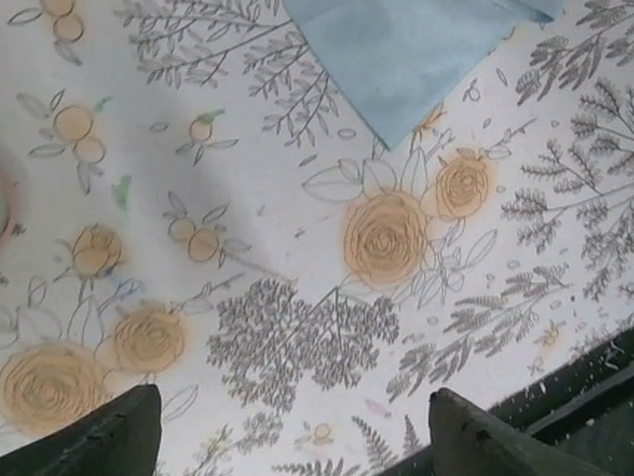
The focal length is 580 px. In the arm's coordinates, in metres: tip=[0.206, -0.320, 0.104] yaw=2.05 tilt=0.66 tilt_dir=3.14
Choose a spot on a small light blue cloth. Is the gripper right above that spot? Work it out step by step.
Small light blue cloth: at (396, 33)
Going straight down, the gripper lands at: (216, 312)
Offset right in the image ≈ 0.071 m
Offset up in the image ≈ 0.106 m
Image right, in the arm's axes = (cos(yaw), sin(yaw)) = (cos(2.05), sin(2.05)) = (-0.461, 0.887)
Image up, in the arm's axes = (-sin(yaw), cos(yaw)) = (-0.887, -0.461)
Move = offset right * image right + offset up * image up = 0.071 * (-0.461, 0.887) + 0.106 * (-0.887, -0.461) = (-0.127, 0.014) m
New position = tip + move = (0.206, -0.320) + (-0.127, 0.014) = (0.079, -0.306) m
Distance to move = sqrt((-0.127)^2 + 0.014^2) = 0.128 m
Lined up (within 0.02 m)? 0.128 >= 0.02, so no
